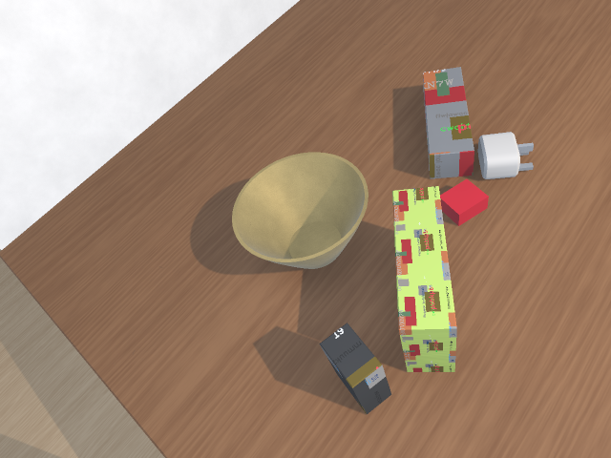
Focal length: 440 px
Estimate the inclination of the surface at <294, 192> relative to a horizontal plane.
63°
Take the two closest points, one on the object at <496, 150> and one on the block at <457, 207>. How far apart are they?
2 cm
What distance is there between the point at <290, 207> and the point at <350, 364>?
21 cm
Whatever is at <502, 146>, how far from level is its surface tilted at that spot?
0°
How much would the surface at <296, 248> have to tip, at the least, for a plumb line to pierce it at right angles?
0°
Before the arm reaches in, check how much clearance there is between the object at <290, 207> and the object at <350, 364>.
7 cm
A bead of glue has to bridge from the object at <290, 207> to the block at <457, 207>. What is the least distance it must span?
9 cm
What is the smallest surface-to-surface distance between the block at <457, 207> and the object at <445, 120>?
2 cm
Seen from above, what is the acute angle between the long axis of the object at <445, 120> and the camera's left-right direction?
84°
